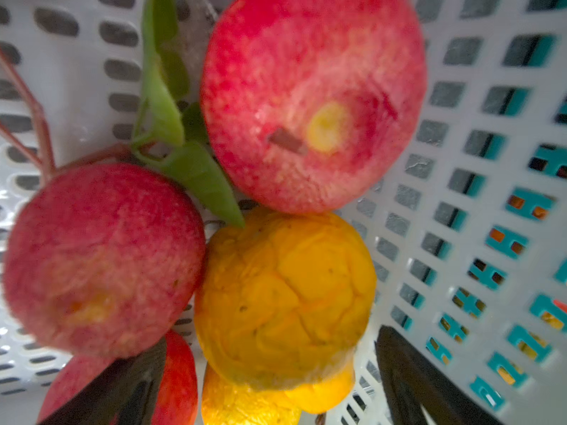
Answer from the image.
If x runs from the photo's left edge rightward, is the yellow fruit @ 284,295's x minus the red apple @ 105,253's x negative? No
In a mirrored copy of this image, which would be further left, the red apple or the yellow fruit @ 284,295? The yellow fruit
